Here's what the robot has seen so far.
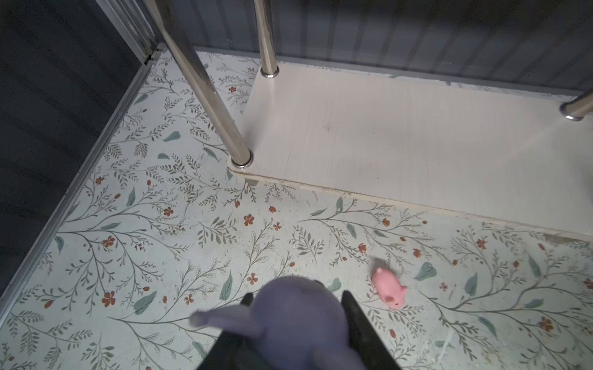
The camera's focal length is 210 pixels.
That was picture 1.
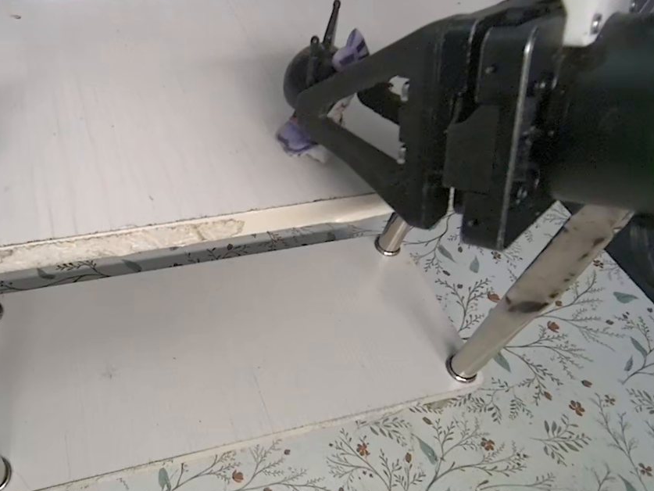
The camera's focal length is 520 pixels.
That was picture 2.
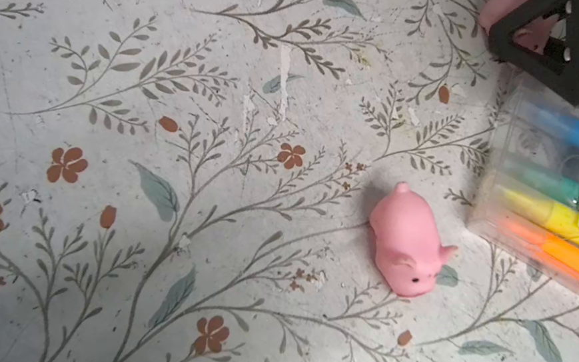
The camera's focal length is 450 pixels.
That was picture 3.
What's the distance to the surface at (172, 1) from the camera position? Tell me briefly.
Roughly 23.7 cm from the viewpoint.

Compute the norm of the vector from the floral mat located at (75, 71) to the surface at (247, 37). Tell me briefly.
Somewhere around 8.7 cm.

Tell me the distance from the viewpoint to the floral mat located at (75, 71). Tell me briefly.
I'd estimate 21.6 cm.

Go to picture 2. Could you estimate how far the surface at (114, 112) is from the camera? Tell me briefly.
Roughly 26.3 cm from the viewpoint.

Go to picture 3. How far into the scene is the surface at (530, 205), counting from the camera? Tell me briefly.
23.5 cm from the camera.

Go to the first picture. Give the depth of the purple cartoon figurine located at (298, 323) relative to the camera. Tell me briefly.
Somewhere near 6.8 cm.

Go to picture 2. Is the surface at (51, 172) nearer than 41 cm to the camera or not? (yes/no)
Yes.

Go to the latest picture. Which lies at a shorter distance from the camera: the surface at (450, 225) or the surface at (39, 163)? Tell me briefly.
The surface at (39, 163) is the nearer one.

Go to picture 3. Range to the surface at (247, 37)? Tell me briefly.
It's 24.2 cm away.

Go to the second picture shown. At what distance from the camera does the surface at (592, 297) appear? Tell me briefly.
That's 81.1 cm.

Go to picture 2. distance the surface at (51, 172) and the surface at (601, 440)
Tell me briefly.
Around 64.5 cm.

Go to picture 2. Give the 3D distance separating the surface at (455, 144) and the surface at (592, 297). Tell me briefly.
It's about 69.5 cm.

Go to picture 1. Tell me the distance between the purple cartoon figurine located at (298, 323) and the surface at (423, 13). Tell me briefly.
Around 49.3 cm, point to point.

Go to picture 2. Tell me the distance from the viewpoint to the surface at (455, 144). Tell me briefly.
The depth is 18.9 cm.

